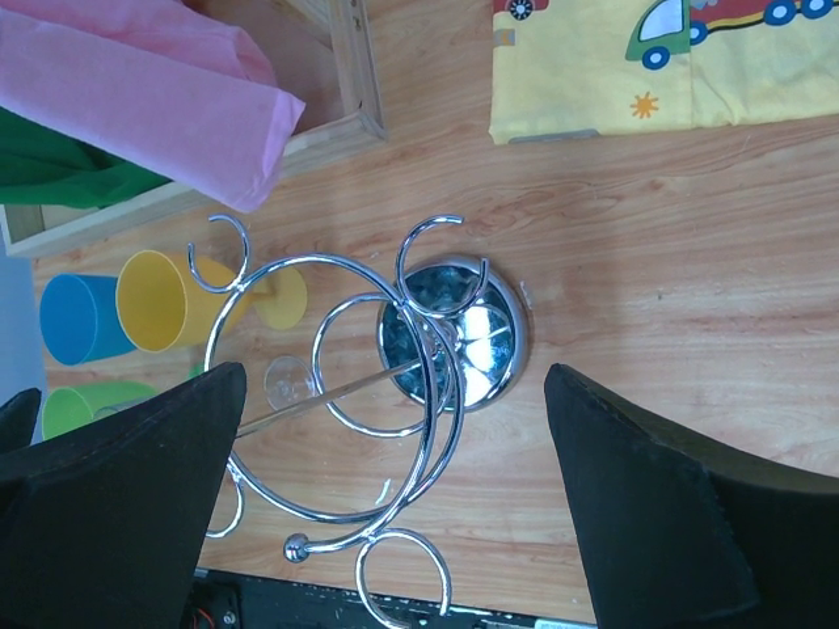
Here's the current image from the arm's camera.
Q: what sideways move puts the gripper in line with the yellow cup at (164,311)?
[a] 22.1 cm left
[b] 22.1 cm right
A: [a] 22.1 cm left
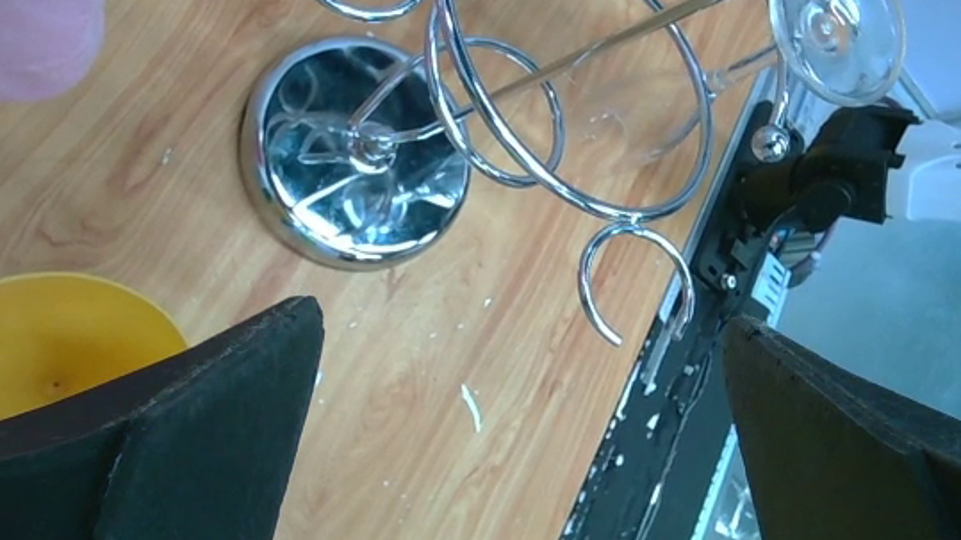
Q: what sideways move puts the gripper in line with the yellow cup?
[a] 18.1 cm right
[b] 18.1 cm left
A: [b] 18.1 cm left
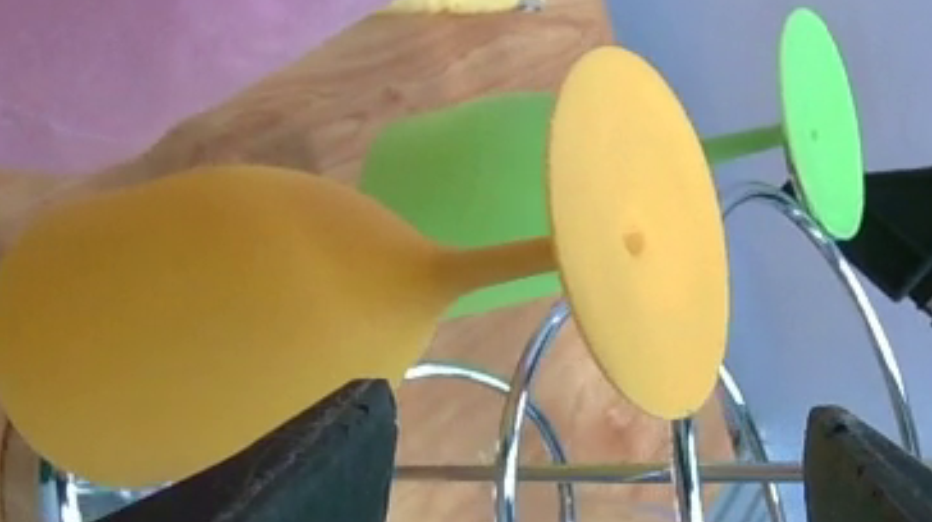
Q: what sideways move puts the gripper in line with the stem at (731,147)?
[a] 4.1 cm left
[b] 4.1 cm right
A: [b] 4.1 cm right
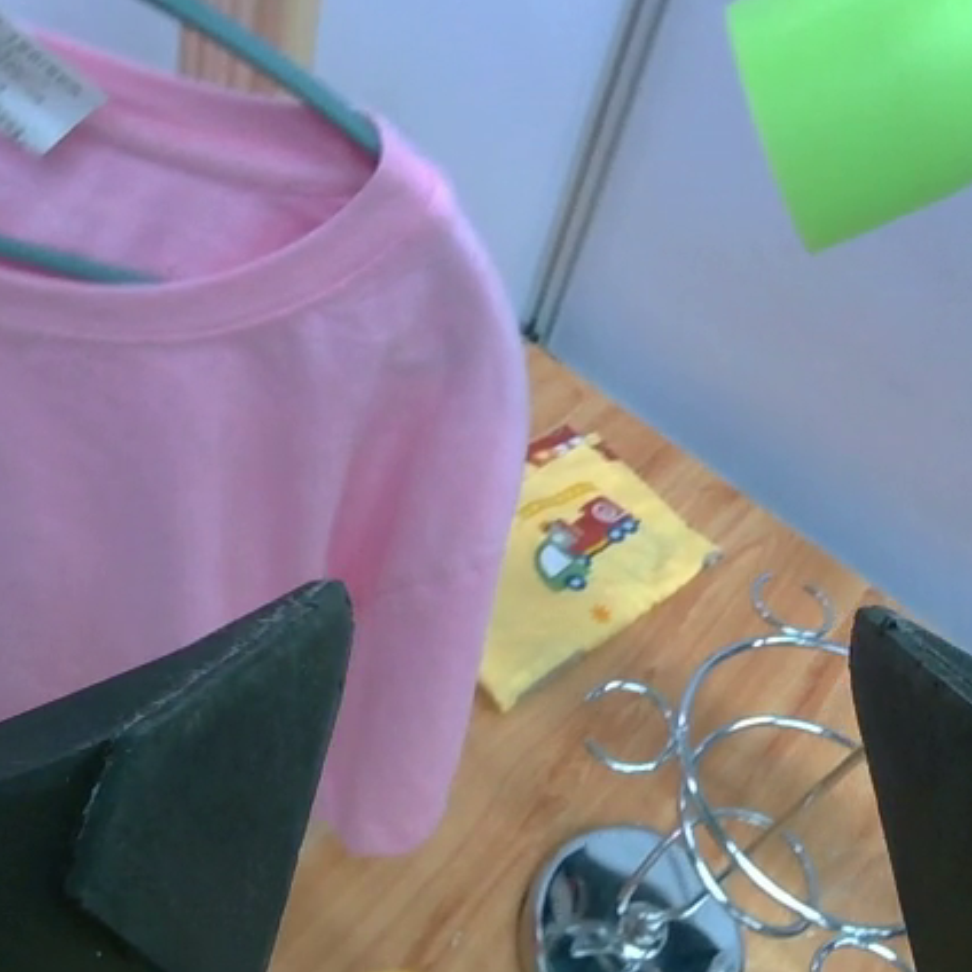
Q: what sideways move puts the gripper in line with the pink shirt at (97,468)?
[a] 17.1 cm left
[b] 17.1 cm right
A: [a] 17.1 cm left
